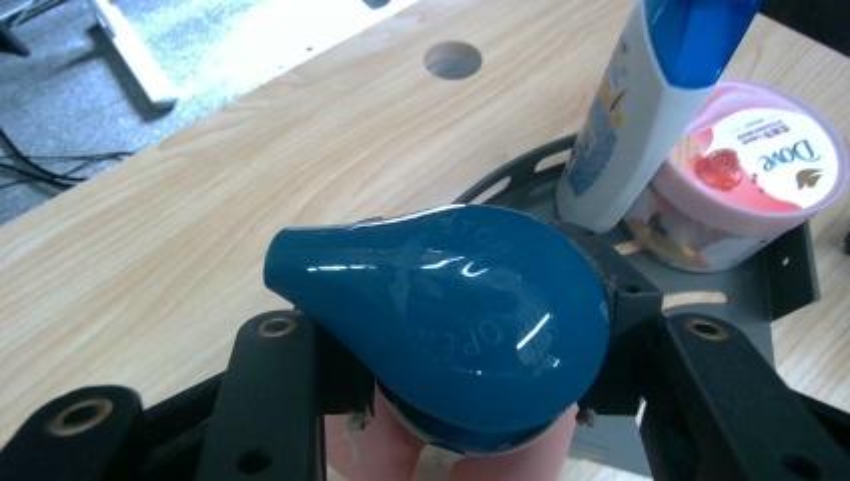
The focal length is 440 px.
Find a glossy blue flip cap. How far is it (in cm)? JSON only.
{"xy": [456, 291], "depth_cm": 6.9}
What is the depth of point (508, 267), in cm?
7.1
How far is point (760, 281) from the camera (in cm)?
26.9
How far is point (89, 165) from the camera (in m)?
1.137
